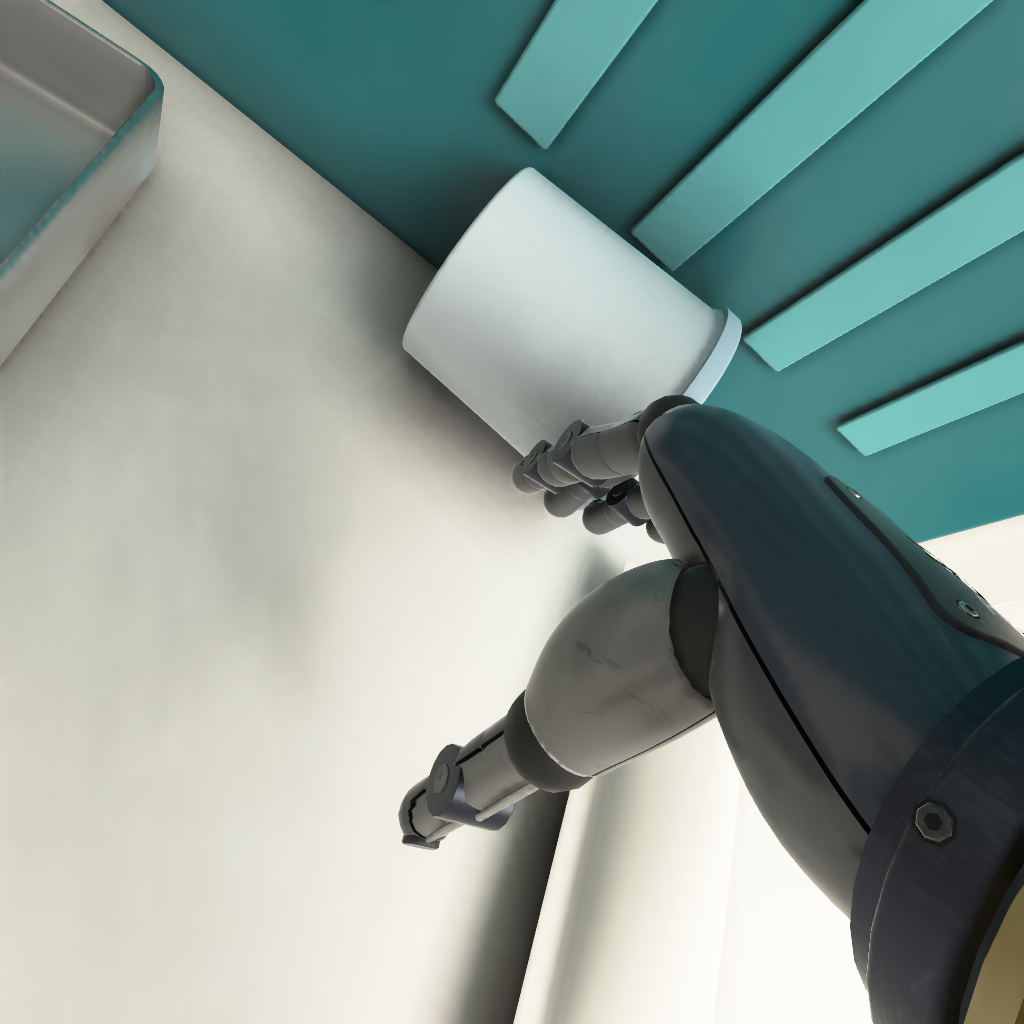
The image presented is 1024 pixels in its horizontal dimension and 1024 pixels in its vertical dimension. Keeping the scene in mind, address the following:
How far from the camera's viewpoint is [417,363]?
290 millimetres

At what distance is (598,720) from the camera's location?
10.4 cm

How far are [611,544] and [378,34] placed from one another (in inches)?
9.91

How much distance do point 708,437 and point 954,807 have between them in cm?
7.4

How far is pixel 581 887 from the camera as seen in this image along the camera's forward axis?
0.218 metres

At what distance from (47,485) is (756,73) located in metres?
0.281

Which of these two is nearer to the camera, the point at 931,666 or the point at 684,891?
the point at 931,666

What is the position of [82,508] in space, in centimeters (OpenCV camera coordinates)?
(-13.9, -0.1, 19.1)

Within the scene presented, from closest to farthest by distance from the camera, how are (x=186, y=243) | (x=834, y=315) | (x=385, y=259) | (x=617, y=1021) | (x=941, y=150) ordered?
(x=617, y=1021) < (x=941, y=150) < (x=186, y=243) < (x=834, y=315) < (x=385, y=259)

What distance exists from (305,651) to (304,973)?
9.8cm

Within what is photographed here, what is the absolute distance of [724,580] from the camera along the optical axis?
0.302 ft

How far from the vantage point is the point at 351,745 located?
21.3 cm

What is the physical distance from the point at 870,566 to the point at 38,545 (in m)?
0.219

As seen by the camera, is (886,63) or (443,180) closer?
(886,63)

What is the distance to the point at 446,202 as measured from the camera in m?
0.288

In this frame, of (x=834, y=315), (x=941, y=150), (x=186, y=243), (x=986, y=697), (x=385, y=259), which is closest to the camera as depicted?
(x=986, y=697)

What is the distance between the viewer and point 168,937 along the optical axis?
0.168m

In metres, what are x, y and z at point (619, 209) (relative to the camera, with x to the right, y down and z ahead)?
(0.048, -0.136, 0.267)

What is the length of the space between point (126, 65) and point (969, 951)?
1.029 ft

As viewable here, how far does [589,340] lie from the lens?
0.225 meters

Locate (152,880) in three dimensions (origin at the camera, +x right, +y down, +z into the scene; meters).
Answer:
(-0.104, 0.106, 0.170)

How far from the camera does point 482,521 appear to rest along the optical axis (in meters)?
0.280

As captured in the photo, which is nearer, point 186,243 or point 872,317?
point 186,243
